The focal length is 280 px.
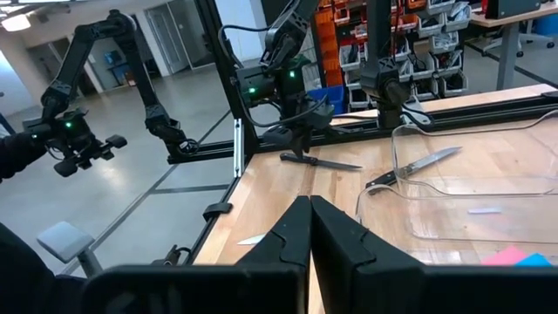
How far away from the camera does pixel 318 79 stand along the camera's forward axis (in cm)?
291.0

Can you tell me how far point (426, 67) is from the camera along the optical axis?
2.17 meters

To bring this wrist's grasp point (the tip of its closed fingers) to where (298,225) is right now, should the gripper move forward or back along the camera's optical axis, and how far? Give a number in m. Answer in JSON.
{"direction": "back", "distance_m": 0.033}

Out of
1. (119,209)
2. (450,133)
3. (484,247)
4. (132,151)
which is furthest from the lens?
(132,151)

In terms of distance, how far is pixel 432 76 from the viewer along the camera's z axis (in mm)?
2171

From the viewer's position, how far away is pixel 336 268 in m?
0.07

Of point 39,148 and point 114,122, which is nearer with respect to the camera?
point 39,148

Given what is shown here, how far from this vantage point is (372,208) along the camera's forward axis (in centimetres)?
48.1

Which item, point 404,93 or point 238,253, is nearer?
point 238,253

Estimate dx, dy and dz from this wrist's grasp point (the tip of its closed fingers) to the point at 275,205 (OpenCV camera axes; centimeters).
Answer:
(-2.0, 7.8, 45.2)

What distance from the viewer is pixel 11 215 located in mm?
2994

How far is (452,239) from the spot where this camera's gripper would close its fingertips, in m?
0.38

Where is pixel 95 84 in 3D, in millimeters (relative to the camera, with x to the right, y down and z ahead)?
(-3769, -1494, 5589)

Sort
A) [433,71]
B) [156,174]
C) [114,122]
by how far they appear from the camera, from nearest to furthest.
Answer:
[433,71] → [156,174] → [114,122]

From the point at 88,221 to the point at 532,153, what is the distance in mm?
3001

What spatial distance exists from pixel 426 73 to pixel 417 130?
1.81 metres

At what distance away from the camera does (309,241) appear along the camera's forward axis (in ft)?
0.23

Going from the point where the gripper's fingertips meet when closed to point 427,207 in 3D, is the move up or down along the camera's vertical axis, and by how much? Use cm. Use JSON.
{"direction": "down", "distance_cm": 6.3}

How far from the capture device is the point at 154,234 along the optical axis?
207.6cm

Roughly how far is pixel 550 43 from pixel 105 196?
203.68 inches

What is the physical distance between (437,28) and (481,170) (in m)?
1.89

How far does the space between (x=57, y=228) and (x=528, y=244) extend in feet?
4.27

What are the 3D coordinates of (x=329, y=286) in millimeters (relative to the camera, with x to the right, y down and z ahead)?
(13, 35, 76)

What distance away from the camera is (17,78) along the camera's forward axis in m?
4.74

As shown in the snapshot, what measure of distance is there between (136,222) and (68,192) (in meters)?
1.55

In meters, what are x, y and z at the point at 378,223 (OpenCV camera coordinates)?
(0.159, 0.107, 0.448)
